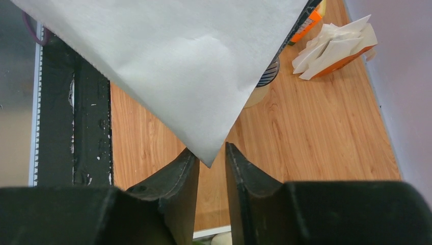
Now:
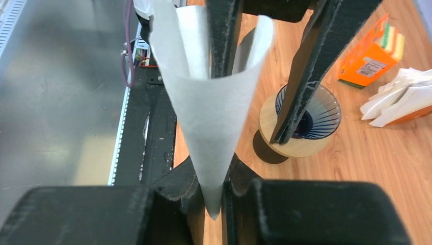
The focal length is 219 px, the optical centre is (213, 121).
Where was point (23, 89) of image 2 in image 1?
out of view
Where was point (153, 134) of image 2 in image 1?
[82, 100]
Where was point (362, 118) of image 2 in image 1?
[294, 72]
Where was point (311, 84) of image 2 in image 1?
moved
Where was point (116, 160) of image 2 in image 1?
[37, 134]
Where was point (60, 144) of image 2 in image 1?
out of view
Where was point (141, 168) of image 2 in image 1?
[72, 140]
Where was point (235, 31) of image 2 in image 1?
moved
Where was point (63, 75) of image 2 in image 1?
out of view
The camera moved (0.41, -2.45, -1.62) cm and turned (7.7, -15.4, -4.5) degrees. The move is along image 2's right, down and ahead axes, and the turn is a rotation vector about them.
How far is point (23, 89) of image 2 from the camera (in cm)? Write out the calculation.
Same point in image 1: out of view, so can't triangulate
Estimated depth: about 53.0 cm
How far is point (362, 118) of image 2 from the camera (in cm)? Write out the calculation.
Same point in image 1: (294, 72)
Lens distortion: small
Without the rotation = (294, 72) rotated by (-7.7, 15.4, 4.5) degrees = (371, 107)
Disparity in y = 107 - 118 = -11 px
Pixels from centre = 107 - 121 = -14 px
Depth = (focal length * move down - pixels from centre * move ahead) / disparity = (219 * (-2.45) - (-14) * (-1.62)) / (-11) = (-536.55 - 22.68) / (-11) = -559.23 / (-11) = 50.8 cm
